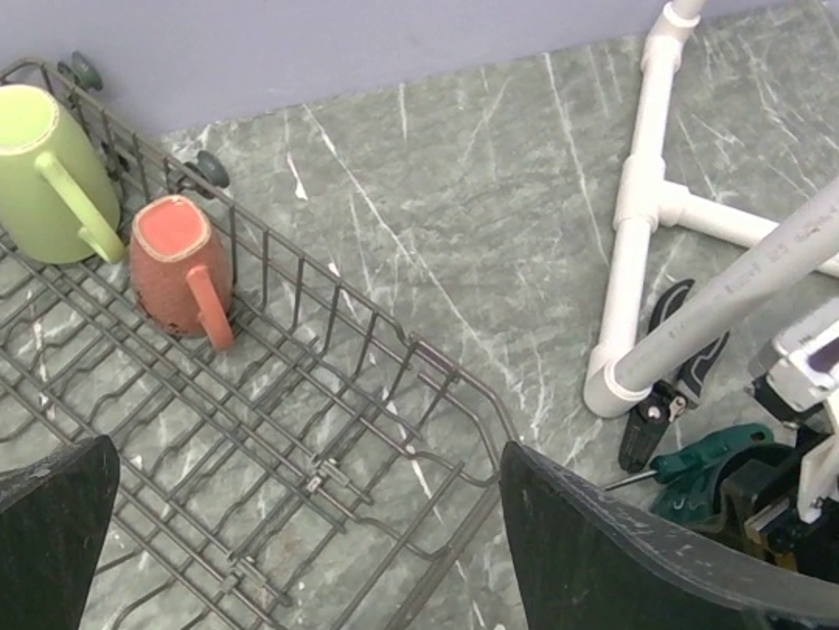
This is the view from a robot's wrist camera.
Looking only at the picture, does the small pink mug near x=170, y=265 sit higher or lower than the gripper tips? Higher.
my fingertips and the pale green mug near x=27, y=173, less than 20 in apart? Yes.
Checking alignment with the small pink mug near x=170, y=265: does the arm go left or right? Left.
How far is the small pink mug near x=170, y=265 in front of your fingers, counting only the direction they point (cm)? ~22.4 cm.
